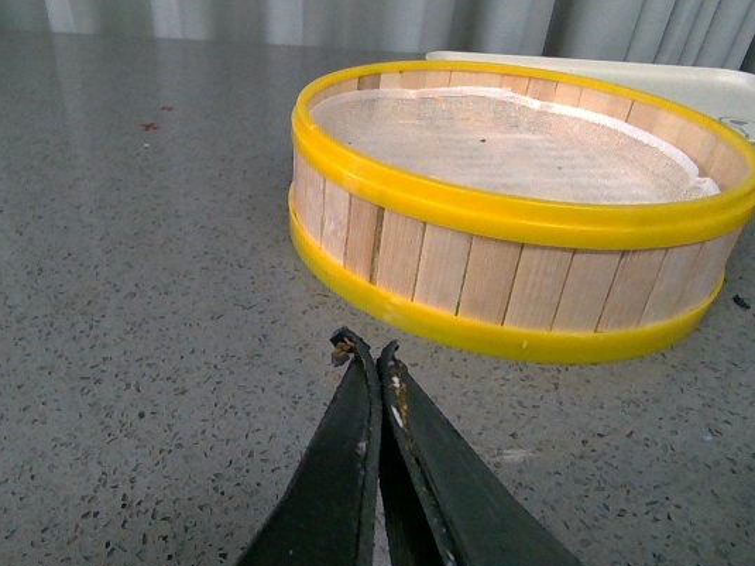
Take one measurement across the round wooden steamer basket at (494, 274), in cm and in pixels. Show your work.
Physical span ~ 18.3 cm
Opposite edges: (293, 175), (731, 248)
Span in pixels = sqrt((731 - 293)**2 + (248 - 175)**2) = 444 px
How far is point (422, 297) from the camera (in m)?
0.223
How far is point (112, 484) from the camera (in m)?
0.166
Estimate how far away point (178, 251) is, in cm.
27.8
